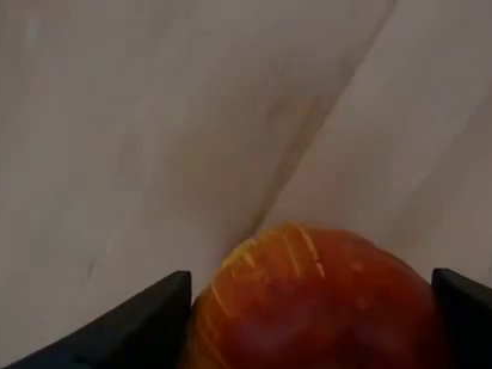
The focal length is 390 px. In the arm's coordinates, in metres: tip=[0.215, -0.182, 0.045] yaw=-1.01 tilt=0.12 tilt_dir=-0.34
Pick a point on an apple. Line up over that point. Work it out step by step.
Apple: at (313, 328)
Where the gripper would land: (316, 286)
Offset right in the image ~ -0.007 m
Offset up in the image ~ 0.008 m (measured in the arm's xy plane; from this camera angle, the point appears below the landing spot)
Image right, in the arm's axes = (cos(yaw), sin(yaw)) = (cos(-1.01), sin(-1.01)) = (0.532, -0.847)
Image up, in the arm's axes = (-sin(yaw), cos(yaw)) = (0.847, 0.532)
Move = offset right * image right + offset up * image up = -0.007 * (0.532, -0.847) + 0.008 * (0.847, 0.532) = (0.003, 0.010) m
New position = tip + move = (0.215, -0.182) + (0.003, 0.010) = (0.218, -0.172) m
Distance to move = sqrt(0.003**2 + 0.010**2) = 0.010 m
Lined up to begin with (within 0.02 m)? 0.010 < 0.02, so yes
